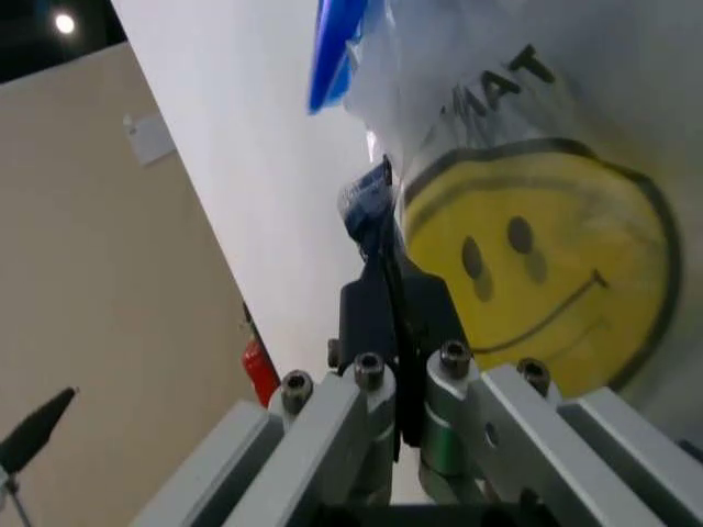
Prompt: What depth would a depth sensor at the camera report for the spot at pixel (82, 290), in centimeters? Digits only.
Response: 185.4

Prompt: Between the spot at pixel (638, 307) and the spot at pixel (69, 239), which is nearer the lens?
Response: spot at pixel (638, 307)

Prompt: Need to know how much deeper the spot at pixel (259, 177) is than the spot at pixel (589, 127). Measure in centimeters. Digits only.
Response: 40.7

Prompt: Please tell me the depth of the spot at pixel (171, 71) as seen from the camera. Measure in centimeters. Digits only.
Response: 72.2

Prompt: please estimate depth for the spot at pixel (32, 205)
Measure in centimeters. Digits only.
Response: 179.6

